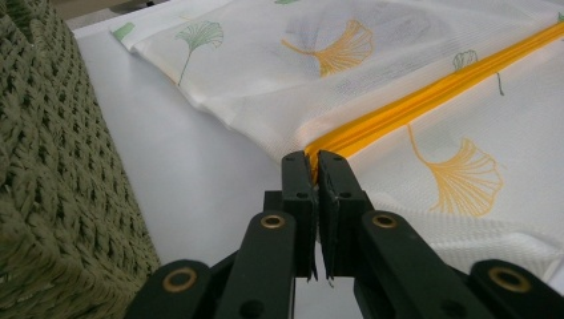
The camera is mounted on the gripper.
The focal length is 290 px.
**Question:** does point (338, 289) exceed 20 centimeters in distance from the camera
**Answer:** no

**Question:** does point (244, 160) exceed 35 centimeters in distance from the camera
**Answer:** no

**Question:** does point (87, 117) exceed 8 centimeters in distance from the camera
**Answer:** yes

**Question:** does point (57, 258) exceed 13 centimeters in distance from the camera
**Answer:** no

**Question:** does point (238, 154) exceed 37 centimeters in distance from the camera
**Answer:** no

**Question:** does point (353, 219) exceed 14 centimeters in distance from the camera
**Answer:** no

